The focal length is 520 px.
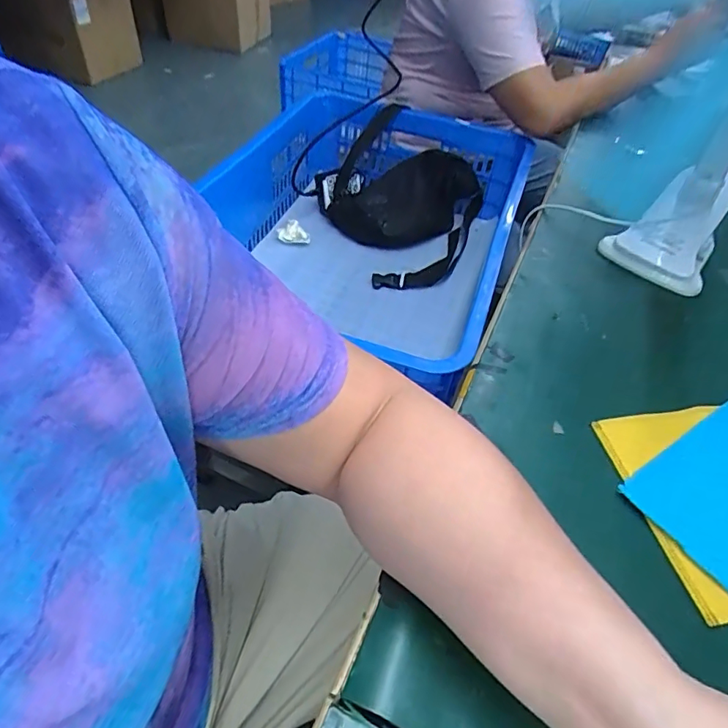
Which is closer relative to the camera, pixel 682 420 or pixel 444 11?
pixel 682 420

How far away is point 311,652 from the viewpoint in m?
0.453

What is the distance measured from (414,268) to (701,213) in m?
0.417

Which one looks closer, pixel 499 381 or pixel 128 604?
pixel 128 604

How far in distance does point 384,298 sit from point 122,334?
26.03 inches

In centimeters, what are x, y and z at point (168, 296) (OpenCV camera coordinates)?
(-7.9, -2.7, 20.9)

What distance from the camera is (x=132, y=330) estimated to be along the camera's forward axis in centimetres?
20.4

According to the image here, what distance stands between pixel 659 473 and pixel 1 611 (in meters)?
0.402

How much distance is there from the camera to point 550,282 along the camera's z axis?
21.42 inches

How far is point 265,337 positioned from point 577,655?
0.197 meters

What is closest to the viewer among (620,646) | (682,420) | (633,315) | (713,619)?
(620,646)

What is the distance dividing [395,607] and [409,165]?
2.794 ft

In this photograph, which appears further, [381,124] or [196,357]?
[381,124]

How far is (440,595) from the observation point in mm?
278

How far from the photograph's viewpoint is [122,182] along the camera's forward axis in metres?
0.196

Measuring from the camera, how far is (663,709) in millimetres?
191

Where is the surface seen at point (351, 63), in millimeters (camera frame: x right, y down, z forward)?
(-38, -955, 1647)

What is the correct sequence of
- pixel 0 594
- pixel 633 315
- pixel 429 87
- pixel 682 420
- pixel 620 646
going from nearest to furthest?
pixel 0 594, pixel 620 646, pixel 682 420, pixel 633 315, pixel 429 87

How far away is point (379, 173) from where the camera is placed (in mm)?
1005

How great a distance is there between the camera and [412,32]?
1.064 m

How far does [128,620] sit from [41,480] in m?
0.083

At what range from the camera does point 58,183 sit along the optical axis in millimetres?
182

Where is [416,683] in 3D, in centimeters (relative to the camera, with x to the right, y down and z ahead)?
(2.8, 17.3, 28.1)
